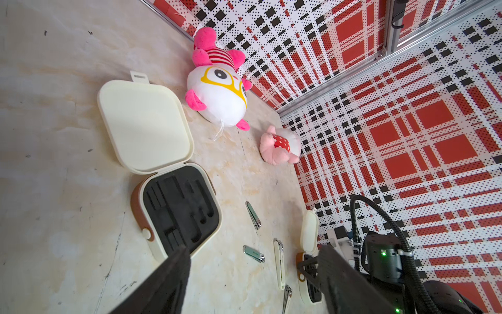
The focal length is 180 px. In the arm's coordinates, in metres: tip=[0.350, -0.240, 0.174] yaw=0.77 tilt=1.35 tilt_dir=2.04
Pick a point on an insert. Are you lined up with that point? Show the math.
Insert: pixel (181, 206)
Where the gripper would land if it went straight down: (119, 284)
Error right in the image ~ 0.031 m
Error up in the image ~ 0.081 m
Image right, in the arm's axes = (cos(yaw), sin(yaw)) = (cos(0.77), sin(0.77)) = (0.718, 0.696)
Image up, in the arm's axes = (-sin(yaw), cos(yaw)) = (-0.696, 0.718)
Move = error right * image right + error up * image up = 0.031 * (0.718, 0.696) + 0.081 * (-0.696, 0.718) = (-0.034, 0.080) m
New position = tip + move = (0.350, -0.240) + (-0.034, 0.080) = (0.316, -0.160) m
Distance to move = sqrt((-0.034)**2 + 0.080**2) = 0.087 m
Lined up (within 0.02 m)? 0.087 >= 0.02, so no
